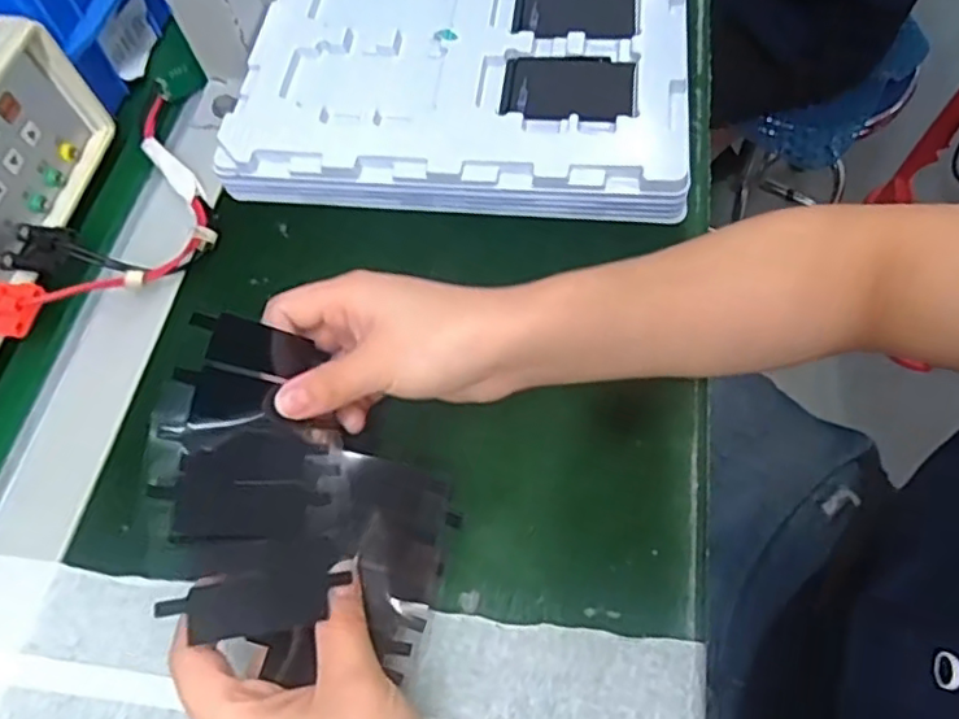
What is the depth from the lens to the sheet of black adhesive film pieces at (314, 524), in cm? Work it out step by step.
Opposite edges: (287, 334), (287, 689)
True size across the line of sight ≈ 14.8 cm
Size in the image = 689 - 334 = 355 px
Focal length ≈ 740 px
Depth = focal length × true size / size in the image = 740 × 14.8 / 355 = 30.9 cm
